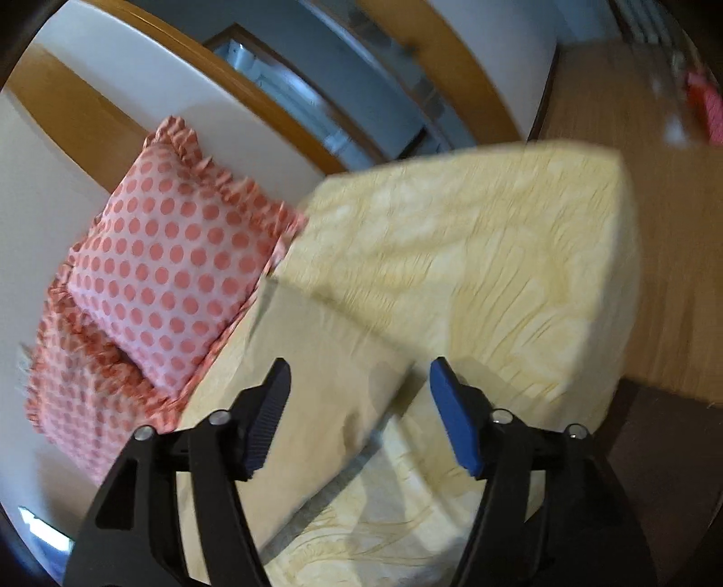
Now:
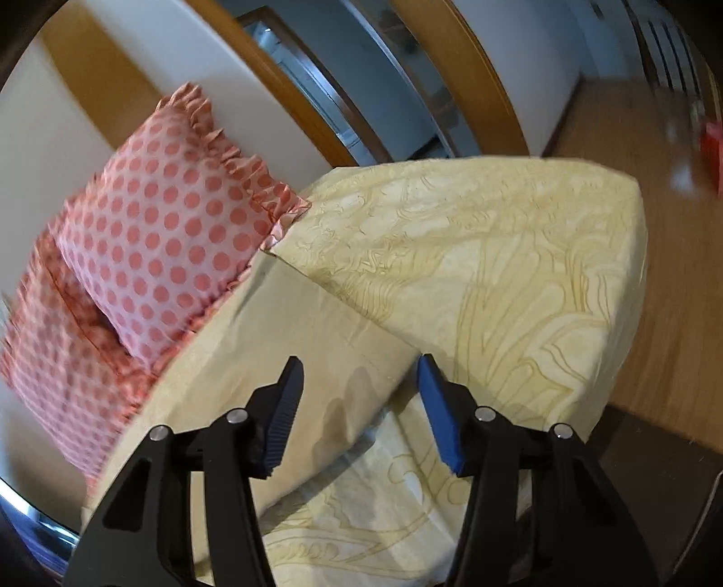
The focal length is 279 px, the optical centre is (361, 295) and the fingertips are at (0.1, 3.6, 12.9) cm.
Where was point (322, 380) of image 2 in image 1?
[331, 392]
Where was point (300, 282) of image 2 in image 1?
[303, 300]
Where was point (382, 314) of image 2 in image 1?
[381, 323]
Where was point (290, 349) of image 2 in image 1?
[302, 365]
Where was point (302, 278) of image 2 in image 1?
[305, 296]
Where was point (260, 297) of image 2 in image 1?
[269, 317]
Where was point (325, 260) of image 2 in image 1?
[326, 274]
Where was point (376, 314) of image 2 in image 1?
[376, 324]
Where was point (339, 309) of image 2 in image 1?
[340, 324]
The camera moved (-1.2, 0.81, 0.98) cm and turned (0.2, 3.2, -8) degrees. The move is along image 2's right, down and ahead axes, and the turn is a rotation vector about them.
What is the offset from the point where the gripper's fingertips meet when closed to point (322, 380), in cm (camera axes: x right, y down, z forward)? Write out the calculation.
Same point in image 1: (331, 392)
Lens distortion: small
Without the rotation = (331, 392) rotated by (-0.2, -3.2, 8) degrees = (302, 388)
Disparity in x = 302 - 322 = -20 px
Pixels from centre = 302 - 361 = -59 px
Depth = (focal length * move right - pixels from centre * move ahead) / disparity = (279 * (-1.2) - (-59) * 0.98) / (-20) = (-334.8 - (-57.82)) / (-20) = -276.98 / (-20) = 13.8 cm
Right of the camera: about -2.0 cm
Down from the camera: about 4.4 cm
Offset = (right, down, depth) - fingertips = (-2.0, 4.4, 13.8) - (0.1, 3.6, 12.9) = (-2.1, 0.8, 0.9) cm
Between the fingers? maybe
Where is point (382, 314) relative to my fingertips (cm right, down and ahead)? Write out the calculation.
Same point in image 1: (381, 323)
Lens distortion: small
Without the rotation = (381, 323) rotated by (-0.2, -3.2, 8) degrees = (361, 325)
Disparity in x = 361 - 382 = -21 px
Pixels from centre = 361 - 361 = 0 px
Depth = (focal length * move right - pixels from centre * move ahead) / disparity = (279 * (-1.2) - 0 * 0.98) / (-21) = (-334.8 - 0) / (-21) = -334.8 / (-21) = 15.9 cm
Right of the camera = (x - centre x) * depth / focal length = (382 - 361) * 15.9 / 279 = 1.2 cm
Down from the camera = (y - centre y) * depth / focal length = (314 - 295) * 15.9 / 279 = 1.1 cm
Offset = (right, down, depth) - fingertips = (1.2, 1.1, 15.9) - (0.1, 3.6, 12.9) = (1.1, -2.5, 3.0) cm
Between the fingers? no
